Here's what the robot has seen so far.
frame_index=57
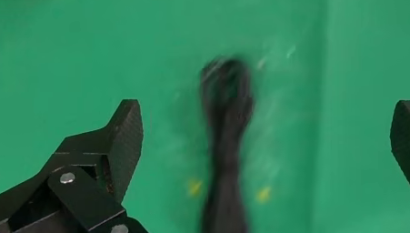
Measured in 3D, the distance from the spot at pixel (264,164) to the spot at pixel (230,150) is 1.2 in.
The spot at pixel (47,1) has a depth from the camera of 13.6 in.
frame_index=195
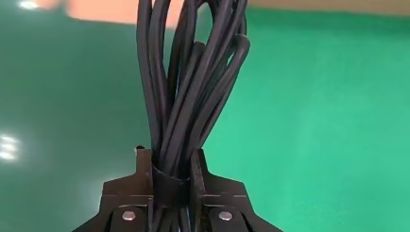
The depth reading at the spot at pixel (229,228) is 4.4 in.
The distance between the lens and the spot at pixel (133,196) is 5.1 in.
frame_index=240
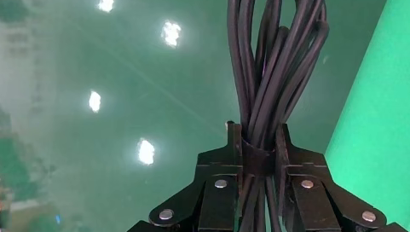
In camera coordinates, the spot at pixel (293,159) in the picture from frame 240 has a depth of 5.3 in.
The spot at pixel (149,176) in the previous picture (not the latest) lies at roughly 5.7 in from the camera.
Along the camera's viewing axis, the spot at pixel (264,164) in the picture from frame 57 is 13.1 in out.
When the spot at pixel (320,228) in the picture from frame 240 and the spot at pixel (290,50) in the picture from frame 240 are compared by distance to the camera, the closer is the spot at pixel (320,228) in the picture from frame 240.
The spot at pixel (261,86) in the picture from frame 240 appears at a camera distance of 5.9 in.
